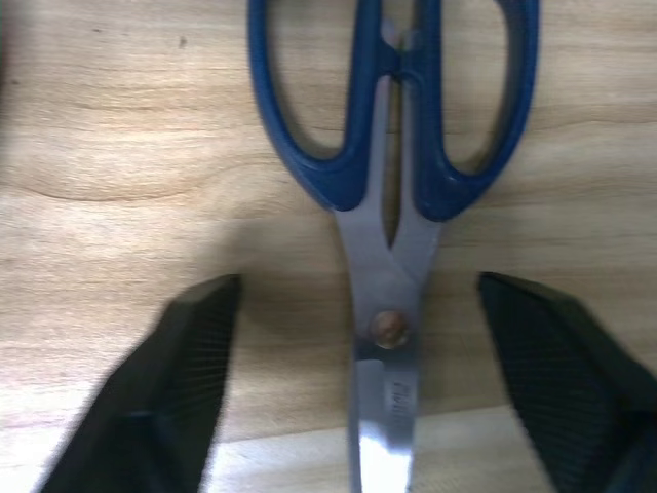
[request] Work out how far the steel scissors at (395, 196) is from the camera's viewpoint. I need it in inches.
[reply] about 4.3 in
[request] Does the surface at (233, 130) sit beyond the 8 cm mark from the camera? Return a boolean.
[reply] true
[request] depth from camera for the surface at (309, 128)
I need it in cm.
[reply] about 11.0 cm
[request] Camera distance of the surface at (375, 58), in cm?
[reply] about 10.4 cm
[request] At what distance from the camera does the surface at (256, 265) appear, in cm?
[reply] about 10.7 cm
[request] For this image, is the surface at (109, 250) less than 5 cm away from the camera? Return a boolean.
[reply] false
